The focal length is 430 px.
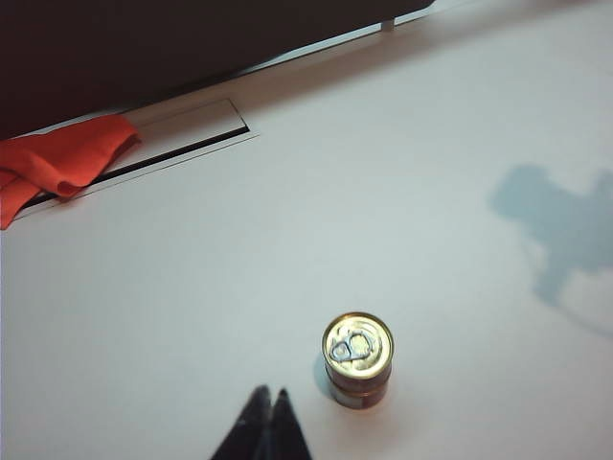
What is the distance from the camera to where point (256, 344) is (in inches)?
16.29

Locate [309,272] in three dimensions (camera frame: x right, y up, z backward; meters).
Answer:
(-0.005, -0.044, -0.461)

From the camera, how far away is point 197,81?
27.97 inches

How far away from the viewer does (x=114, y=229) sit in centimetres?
52.0

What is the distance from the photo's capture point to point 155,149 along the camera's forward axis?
1.999 ft

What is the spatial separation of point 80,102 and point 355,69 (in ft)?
1.36

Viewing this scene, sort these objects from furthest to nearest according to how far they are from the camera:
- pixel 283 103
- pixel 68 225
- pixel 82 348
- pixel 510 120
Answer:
pixel 283 103 > pixel 510 120 > pixel 68 225 > pixel 82 348

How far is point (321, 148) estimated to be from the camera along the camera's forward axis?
589 mm

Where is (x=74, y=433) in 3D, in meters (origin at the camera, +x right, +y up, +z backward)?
(-0.206, -0.173, -0.373)

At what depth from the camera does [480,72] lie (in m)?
0.68

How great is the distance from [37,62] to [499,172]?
59.7cm

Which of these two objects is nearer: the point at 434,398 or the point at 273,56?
the point at 434,398

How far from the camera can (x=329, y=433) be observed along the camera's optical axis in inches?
14.15

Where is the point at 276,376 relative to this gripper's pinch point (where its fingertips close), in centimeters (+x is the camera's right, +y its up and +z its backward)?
(-2.5, -9.3, -29.8)

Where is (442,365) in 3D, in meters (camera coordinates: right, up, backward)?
(0.114, -0.120, -0.389)

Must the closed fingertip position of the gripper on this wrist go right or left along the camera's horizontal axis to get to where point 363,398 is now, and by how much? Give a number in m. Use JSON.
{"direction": "right", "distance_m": 0.048}

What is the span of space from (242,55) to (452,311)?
0.50m

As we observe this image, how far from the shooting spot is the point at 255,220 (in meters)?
0.51

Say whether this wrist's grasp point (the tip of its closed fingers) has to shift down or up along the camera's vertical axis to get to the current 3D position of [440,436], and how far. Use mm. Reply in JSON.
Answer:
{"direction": "down", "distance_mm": 128}

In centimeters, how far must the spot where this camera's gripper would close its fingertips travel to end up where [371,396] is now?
27.5

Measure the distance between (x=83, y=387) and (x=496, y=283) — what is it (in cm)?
40.5

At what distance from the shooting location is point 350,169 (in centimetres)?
55.9

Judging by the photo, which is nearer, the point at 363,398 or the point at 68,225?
the point at 363,398

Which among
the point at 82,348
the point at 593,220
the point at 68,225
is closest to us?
the point at 82,348

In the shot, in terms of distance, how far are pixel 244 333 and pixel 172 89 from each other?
0.46m

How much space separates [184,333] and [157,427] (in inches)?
3.40

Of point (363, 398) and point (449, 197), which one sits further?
point (449, 197)
